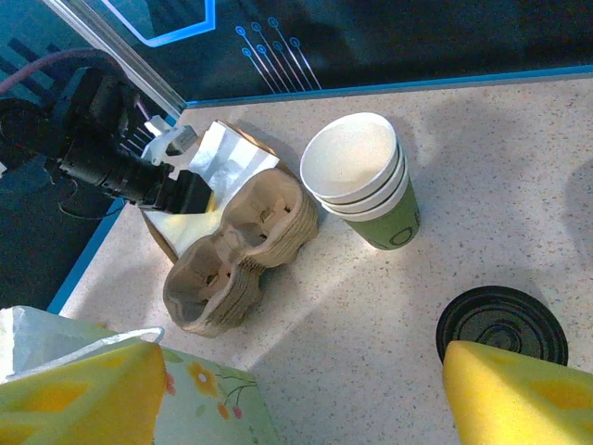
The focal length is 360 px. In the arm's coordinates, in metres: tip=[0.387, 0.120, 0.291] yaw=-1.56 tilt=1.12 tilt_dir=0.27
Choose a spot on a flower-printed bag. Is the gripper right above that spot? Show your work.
Flower-printed bag: pixel (200, 408)
Going straight down, the gripper lands at: (464, 435)
Offset right in the picture ≈ -0.185 m
Offset up in the picture ≈ 0.020 m
Picture right, in the arm's axes = (cos(yaw), sin(yaw)) = (cos(-1.56), sin(-1.56)) = (0.011, -1.000)
Picture up, in the arm's axes = (-sin(yaw), cos(yaw)) = (1.000, 0.011)
Move = offset right × picture right + offset up × picture up = -0.185 × (0.011, -1.000) + 0.020 × (1.000, 0.011) = (0.018, 0.185) m
Target = tip + move = (0.387, 0.120) + (0.018, 0.185) = (0.405, 0.305) m
Length of the move = √(0.018² + 0.185²) = 0.186 m
Lined up (within 0.02 m)? 0.186 ≥ 0.02, so no
